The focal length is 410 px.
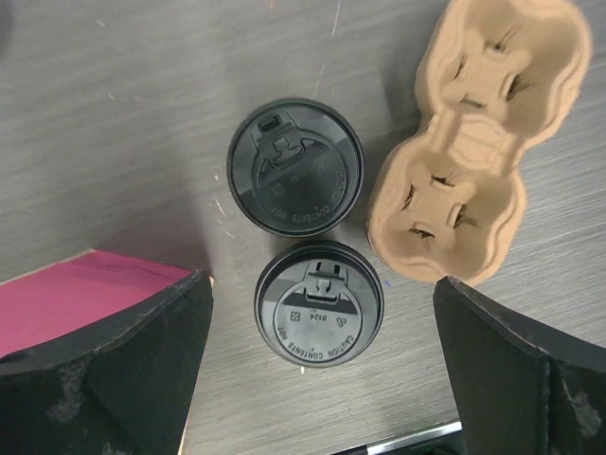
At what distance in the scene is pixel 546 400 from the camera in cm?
7.0

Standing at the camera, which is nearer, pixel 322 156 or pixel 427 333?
pixel 322 156

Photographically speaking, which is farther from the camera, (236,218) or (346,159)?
(236,218)

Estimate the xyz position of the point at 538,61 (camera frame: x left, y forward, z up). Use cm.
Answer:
(-17.8, 29.7, 12.6)

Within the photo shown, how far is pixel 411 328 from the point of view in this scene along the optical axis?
0.381m

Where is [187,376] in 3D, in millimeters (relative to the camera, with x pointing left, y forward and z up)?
(35, 126, -45)

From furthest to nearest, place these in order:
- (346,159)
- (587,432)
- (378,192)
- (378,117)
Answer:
1. (378,117)
2. (378,192)
3. (346,159)
4. (587,432)

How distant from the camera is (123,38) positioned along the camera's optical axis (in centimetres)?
34.7

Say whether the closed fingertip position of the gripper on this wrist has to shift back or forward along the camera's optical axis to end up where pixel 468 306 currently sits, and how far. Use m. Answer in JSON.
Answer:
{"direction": "back", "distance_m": 0.040}

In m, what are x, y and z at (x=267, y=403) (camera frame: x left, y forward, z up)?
(0.034, 0.397, -0.170)

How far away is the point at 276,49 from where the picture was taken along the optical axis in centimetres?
34.4

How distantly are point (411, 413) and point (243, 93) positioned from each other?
339 mm

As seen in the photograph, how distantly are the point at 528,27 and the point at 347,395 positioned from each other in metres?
0.346

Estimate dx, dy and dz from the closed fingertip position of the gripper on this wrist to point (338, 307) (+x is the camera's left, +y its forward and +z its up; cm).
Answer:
(-1.7, 12.4, -3.4)

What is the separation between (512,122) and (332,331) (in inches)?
8.18

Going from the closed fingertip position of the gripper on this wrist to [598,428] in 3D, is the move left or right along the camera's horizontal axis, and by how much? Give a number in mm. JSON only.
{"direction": "right", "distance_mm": 37}

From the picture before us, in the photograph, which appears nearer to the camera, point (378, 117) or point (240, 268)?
point (378, 117)

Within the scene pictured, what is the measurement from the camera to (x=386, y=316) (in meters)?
0.379

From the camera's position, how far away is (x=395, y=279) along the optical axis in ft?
1.223

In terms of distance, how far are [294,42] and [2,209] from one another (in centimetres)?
29.2

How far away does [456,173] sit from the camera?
30.2cm

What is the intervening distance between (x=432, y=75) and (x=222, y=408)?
0.347m

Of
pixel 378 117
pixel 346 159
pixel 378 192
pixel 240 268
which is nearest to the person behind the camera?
pixel 346 159

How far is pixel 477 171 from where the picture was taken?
288 mm

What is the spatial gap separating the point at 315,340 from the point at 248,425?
0.594 ft

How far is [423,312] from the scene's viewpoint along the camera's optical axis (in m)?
0.378

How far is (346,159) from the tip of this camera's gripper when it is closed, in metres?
0.125
